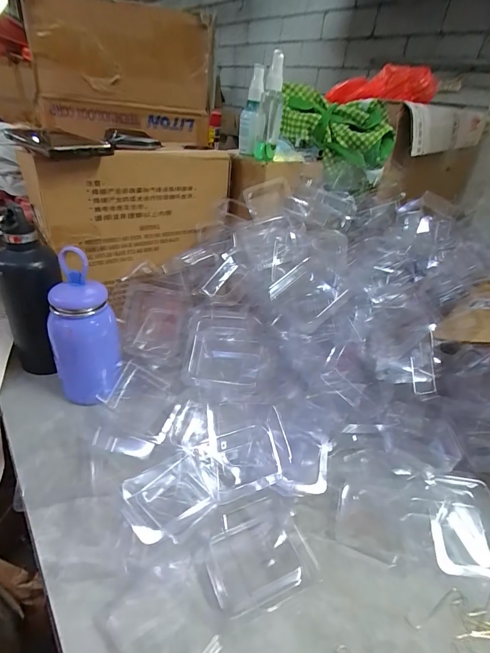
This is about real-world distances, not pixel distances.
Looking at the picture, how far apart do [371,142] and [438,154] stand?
25.0cm

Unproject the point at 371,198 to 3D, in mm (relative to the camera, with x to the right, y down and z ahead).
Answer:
(217, -220, 607)

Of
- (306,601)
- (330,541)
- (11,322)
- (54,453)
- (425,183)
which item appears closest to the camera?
(306,601)

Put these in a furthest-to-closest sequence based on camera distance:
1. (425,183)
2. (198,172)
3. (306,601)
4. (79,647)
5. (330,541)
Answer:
(425,183) → (198,172) → (330,541) → (306,601) → (79,647)

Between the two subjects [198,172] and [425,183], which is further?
[425,183]

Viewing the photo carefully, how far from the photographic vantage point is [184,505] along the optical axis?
1.144ft

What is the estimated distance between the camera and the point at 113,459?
39.0 cm

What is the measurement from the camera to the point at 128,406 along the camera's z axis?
0.460 metres

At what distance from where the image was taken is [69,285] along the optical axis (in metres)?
0.396

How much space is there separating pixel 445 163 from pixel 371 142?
31.2 cm

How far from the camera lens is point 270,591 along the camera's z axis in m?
0.296

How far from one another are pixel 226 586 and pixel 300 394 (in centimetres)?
21.5

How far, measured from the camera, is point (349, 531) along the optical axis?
348 millimetres

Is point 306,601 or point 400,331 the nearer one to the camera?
point 306,601

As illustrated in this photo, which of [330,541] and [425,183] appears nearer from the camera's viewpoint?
[330,541]

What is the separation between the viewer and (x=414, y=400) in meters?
0.428

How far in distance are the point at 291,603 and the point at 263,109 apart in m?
0.607

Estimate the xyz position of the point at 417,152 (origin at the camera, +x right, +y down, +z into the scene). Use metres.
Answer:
(0.322, -0.324, 0.656)

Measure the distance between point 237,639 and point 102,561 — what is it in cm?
12.7

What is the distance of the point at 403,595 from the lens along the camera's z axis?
30.7 centimetres

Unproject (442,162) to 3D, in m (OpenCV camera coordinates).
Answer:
(0.422, -0.351, 0.753)

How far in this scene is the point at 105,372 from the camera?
18.01 inches

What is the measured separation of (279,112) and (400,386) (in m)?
0.439
